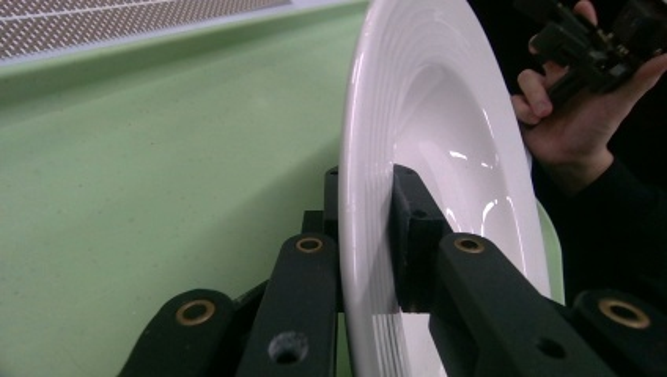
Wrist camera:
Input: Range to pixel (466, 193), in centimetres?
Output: 19.1
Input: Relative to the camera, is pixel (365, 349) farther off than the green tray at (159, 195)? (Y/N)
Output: N.
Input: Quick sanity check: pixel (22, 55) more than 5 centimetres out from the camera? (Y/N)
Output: Y.
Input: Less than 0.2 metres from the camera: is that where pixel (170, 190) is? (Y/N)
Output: Y.
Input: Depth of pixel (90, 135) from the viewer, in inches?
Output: 4.1
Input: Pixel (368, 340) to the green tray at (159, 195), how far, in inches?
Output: 3.1
